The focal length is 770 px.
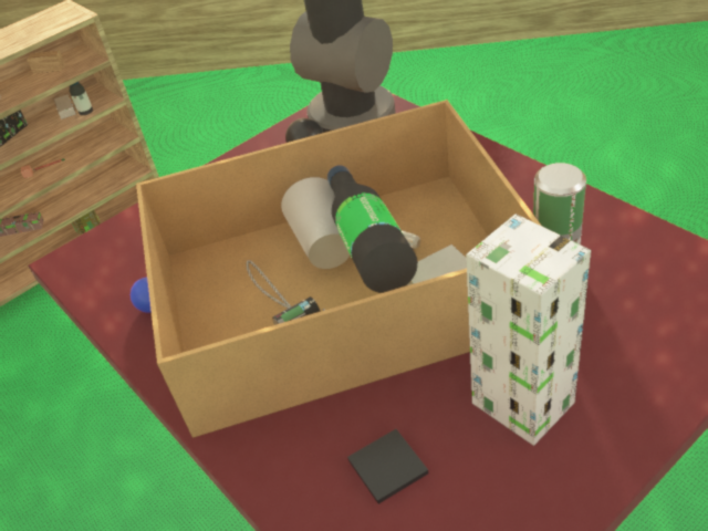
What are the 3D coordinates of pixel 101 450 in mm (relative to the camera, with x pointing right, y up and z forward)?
(-644, -472, 1964)

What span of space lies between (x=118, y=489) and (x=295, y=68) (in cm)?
122.9

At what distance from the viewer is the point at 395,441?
2.472ft

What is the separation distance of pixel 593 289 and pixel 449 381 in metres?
0.206

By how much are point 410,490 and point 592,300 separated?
30.8 cm

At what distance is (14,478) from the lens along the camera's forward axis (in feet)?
6.356

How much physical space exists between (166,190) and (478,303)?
0.454 metres

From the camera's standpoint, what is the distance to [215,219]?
993 mm

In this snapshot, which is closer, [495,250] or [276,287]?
[495,250]

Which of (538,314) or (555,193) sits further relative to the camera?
(555,193)

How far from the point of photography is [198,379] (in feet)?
2.444

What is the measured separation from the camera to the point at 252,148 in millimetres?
1171

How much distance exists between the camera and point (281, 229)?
101.9cm

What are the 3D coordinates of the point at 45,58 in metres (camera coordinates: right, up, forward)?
(-0.903, 0.608, 2.261)

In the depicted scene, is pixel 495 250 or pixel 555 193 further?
pixel 555 193

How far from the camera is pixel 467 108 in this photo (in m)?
2.878

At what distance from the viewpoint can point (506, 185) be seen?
2.752 feet

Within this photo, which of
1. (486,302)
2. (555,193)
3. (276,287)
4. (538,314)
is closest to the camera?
(538,314)

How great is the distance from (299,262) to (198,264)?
0.435 ft

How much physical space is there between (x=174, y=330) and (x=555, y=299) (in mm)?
434

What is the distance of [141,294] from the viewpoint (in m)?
0.912

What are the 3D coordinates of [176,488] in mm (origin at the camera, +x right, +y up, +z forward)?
(-427, -536, 1855)

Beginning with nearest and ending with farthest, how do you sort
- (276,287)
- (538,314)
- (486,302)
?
(538,314) < (486,302) < (276,287)
